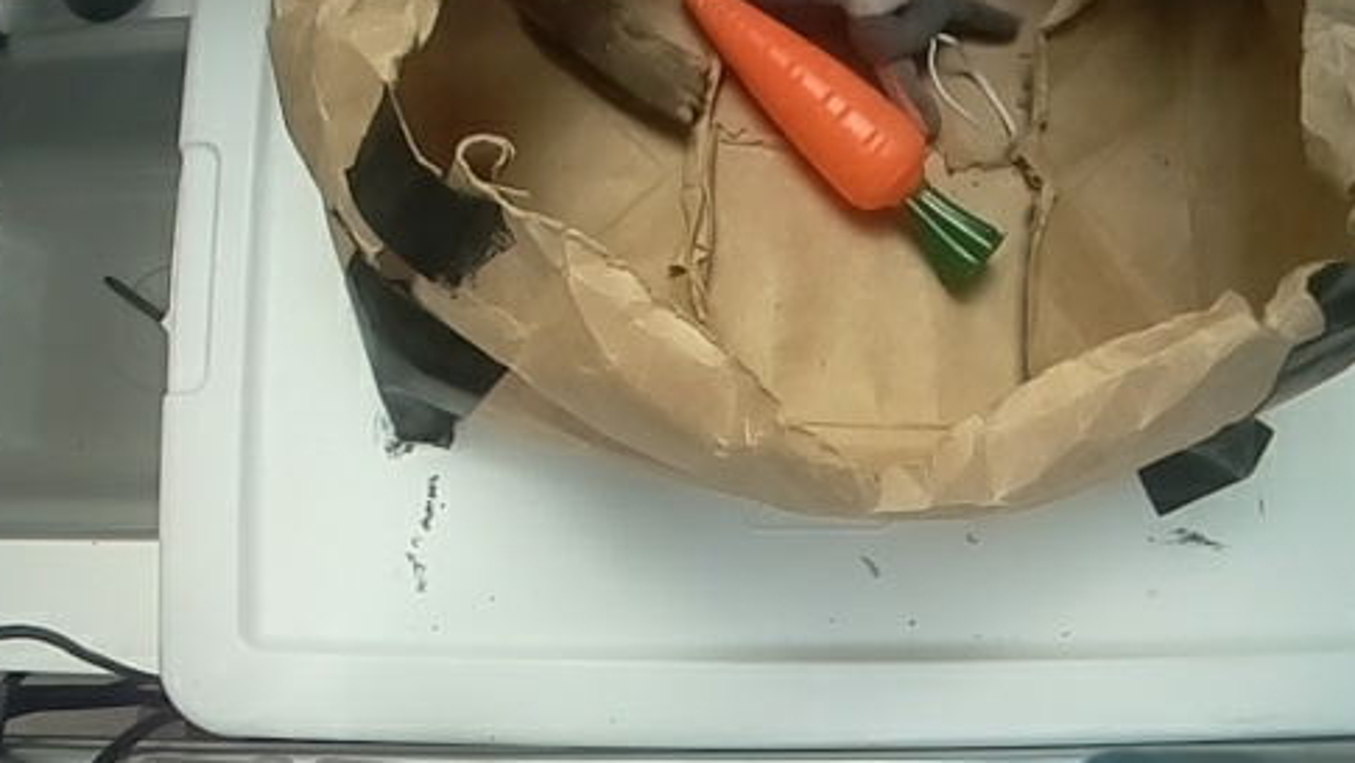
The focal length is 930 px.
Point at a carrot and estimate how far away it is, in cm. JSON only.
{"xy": [808, 99], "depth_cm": 26.9}
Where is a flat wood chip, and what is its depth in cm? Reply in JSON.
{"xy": [610, 48], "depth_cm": 27.1}
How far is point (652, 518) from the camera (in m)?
0.282
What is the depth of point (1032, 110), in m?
0.281
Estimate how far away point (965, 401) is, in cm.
28.4
